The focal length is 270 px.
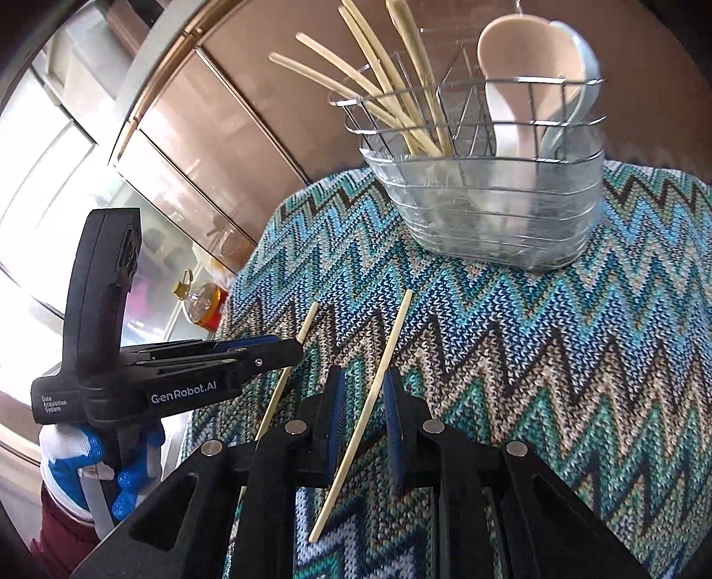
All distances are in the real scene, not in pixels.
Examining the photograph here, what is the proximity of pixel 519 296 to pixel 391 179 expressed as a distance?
0.357 ft

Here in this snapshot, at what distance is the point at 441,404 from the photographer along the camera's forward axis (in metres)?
0.150

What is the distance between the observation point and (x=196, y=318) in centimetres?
75.9

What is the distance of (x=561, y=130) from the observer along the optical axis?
0.070m

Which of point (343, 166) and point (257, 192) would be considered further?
point (257, 192)

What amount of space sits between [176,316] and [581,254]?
3.558 feet

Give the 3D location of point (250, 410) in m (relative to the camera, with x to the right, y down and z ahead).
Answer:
(-0.096, 0.091, 0.209)

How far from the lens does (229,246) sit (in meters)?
0.661

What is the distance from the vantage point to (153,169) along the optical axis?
15.96 inches

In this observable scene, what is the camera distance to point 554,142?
0.077m

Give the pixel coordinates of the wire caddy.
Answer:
(481, 178)

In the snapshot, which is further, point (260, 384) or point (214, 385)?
point (260, 384)

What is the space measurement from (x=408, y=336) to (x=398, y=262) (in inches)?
2.47

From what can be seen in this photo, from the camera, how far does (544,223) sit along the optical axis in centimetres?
12.1

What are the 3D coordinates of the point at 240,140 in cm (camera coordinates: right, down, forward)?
(-17.2, -23.1, 31.0)

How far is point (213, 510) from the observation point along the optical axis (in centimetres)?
4.5

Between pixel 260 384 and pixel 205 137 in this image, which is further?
pixel 205 137
